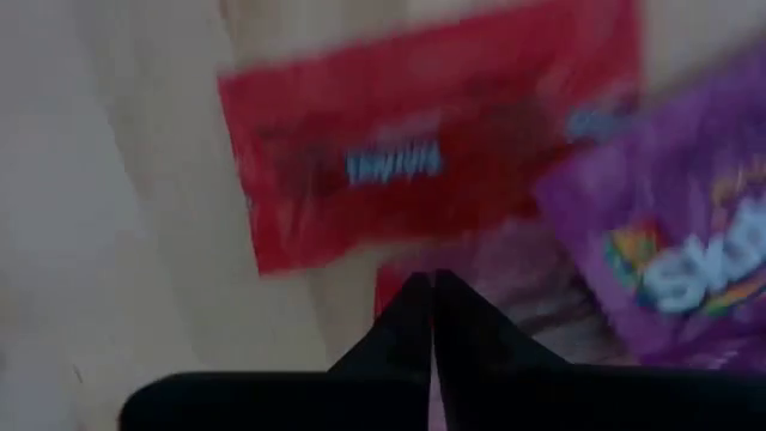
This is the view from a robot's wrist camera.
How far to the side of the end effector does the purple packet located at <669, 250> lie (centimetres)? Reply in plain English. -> For the fingers to line up with the purple packet located at <669, 250>, the hand should shift 5.9 centimetres to the right.
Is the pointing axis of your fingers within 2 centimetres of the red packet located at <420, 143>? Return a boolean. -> False
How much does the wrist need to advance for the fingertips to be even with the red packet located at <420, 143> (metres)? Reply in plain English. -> Along the tool axis, the red packet located at <420, 143> sits beyond the tool tip by 0.005 metres.
